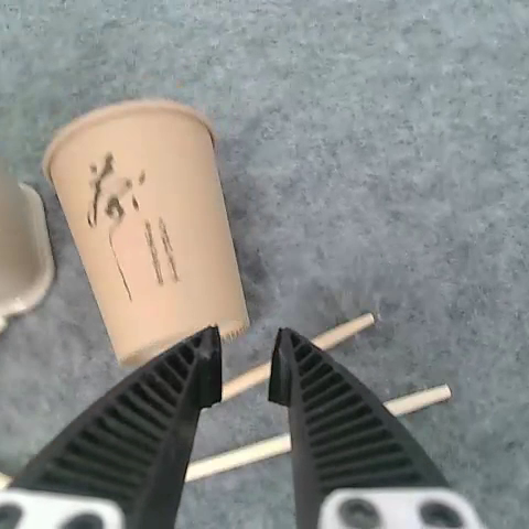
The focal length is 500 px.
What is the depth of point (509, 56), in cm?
25.3
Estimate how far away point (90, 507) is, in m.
0.07
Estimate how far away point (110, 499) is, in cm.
7.9
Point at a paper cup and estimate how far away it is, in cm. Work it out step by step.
Position in the image: (130, 168)
Endpoints: (78, 247), (223, 205)
Size in the image = √((223 - 78)² + (247 - 205)²) = 151 px
Actual size ≈ 5.7 cm
Distance = focal length × actual size / size in the image = 500 × 5.7 / 151 = 18.9 cm
